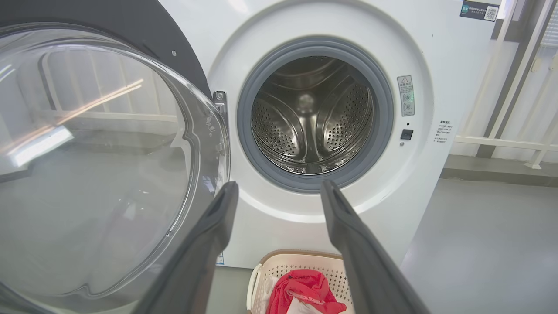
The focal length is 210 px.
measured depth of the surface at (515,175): 1236mm
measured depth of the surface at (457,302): 566mm
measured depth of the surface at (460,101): 395mm
